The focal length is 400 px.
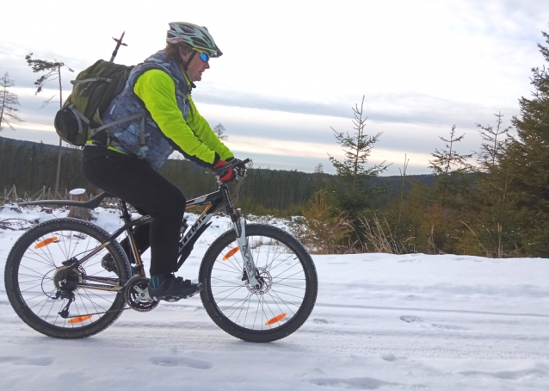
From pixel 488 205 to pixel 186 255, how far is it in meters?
19.1

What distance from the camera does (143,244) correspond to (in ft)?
9.84

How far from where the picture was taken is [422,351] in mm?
2699

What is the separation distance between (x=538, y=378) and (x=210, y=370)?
75.4 inches

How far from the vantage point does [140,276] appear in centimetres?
277

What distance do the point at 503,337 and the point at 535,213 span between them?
13.4m

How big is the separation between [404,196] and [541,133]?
22.2ft

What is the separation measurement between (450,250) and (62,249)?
50.1 feet

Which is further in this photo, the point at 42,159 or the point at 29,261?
the point at 42,159

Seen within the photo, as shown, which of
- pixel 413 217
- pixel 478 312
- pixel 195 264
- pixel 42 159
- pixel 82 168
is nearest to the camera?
pixel 82 168

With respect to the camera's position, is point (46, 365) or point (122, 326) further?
point (122, 326)

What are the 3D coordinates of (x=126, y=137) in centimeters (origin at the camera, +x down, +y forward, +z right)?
(-38, 264, -98)

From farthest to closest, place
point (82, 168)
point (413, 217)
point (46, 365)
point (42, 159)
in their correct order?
point (42, 159) → point (413, 217) → point (82, 168) → point (46, 365)

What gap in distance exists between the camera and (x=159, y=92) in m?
2.48

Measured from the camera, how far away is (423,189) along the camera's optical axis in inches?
922

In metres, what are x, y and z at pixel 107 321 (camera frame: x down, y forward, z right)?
(0.88, 2.79, -1.16)

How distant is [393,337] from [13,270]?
2.73 m

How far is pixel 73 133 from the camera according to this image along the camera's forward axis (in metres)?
2.61

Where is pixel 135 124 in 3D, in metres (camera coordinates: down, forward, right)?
(-0.47, 2.63, -0.91)

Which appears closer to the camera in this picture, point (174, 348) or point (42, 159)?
point (174, 348)

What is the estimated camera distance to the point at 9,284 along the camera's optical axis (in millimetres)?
2758

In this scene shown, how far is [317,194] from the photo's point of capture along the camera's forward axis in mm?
12023

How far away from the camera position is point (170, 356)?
2.43 meters
